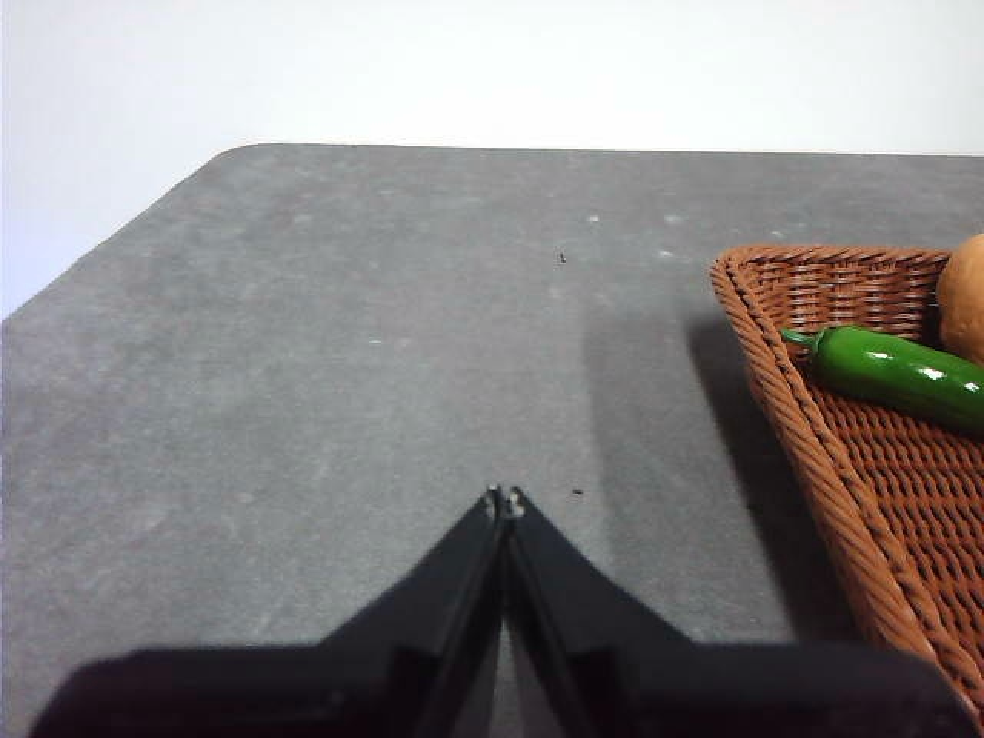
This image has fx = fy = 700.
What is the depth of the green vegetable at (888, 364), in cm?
31.5
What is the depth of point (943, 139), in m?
0.721
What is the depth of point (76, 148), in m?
0.732
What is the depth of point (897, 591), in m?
0.186
